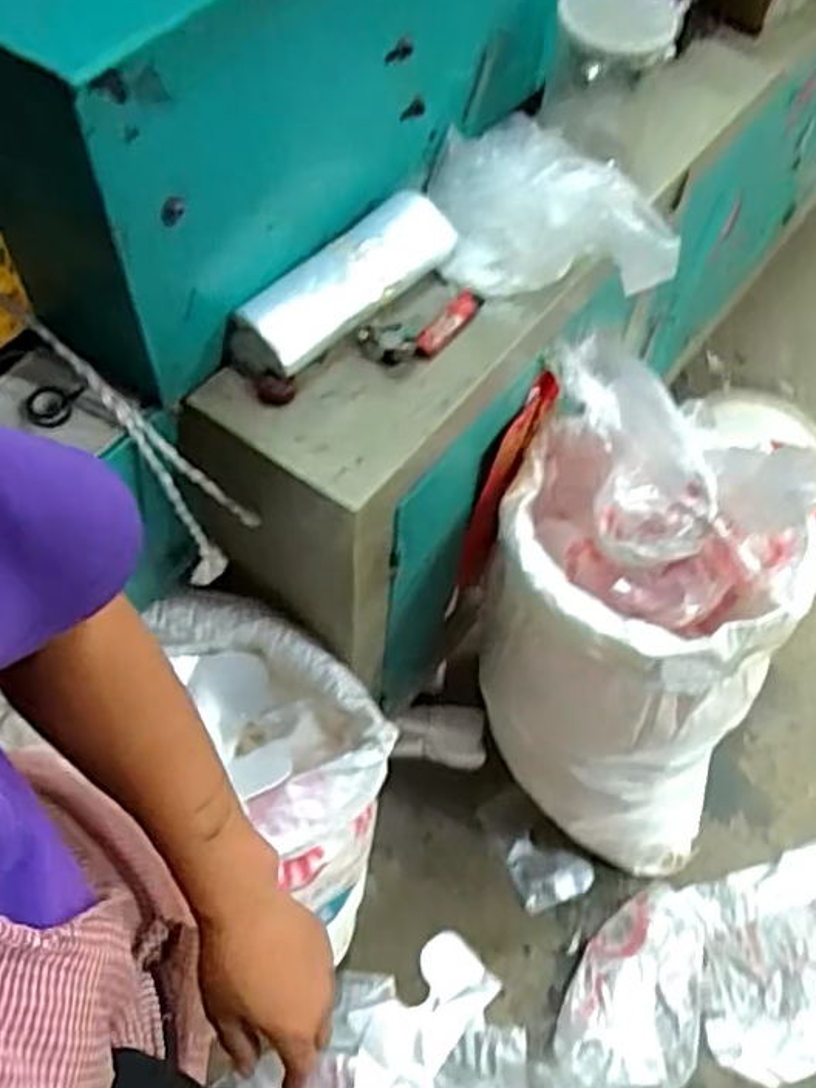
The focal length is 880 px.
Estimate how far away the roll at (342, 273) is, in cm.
70.2
